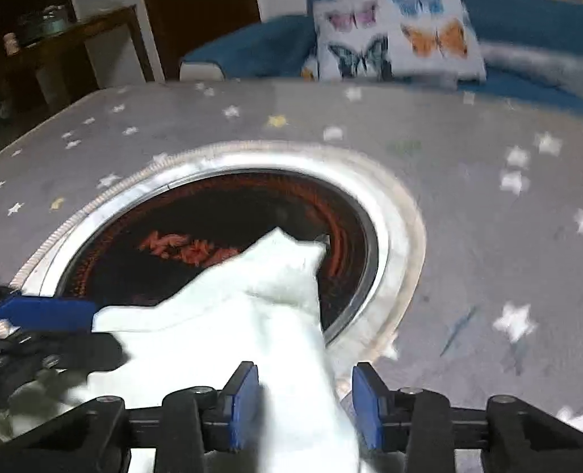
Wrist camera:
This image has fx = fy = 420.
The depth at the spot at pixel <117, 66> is 275.9 centimetres.
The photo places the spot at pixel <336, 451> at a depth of 13.1 centimetres.
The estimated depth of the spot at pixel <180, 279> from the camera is 27.5 centimetres.
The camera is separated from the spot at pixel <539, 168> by 31.2 centimetres.
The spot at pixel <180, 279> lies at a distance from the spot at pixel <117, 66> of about 305.3 centimetres.
